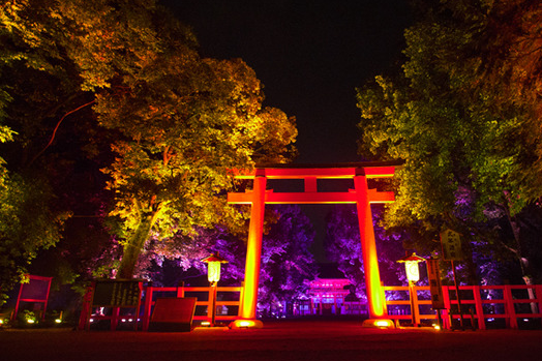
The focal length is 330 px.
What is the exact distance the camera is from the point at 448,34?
9.31m

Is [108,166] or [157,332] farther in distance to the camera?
[108,166]

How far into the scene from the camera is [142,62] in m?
9.09

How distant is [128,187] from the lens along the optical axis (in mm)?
9858

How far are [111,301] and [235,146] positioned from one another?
579 cm

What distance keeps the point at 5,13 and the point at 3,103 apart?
1867mm

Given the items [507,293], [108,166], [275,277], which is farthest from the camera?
[275,277]

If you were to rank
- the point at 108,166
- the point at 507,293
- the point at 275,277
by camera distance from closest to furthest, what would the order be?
the point at 507,293 < the point at 108,166 < the point at 275,277

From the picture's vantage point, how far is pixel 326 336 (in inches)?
257

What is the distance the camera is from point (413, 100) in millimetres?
10734

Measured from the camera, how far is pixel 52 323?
1368 cm

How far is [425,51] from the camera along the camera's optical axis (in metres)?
10.3

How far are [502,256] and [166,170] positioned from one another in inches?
466

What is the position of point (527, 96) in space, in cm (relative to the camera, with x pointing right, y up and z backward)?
(416, 136, -516)

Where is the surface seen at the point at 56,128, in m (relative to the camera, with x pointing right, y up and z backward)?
(-6.70, 1.63, -10.82)

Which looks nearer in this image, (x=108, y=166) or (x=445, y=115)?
(x=445, y=115)

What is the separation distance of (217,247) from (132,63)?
48.5ft

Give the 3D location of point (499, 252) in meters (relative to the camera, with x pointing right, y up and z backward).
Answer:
(8.14, -2.58, -11.50)

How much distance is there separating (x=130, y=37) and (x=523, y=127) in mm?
8972

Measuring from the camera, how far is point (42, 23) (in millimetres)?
7839

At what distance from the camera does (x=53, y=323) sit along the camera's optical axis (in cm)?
1376

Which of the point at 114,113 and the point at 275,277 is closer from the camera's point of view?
the point at 114,113

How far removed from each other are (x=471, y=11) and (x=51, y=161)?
13.0 meters
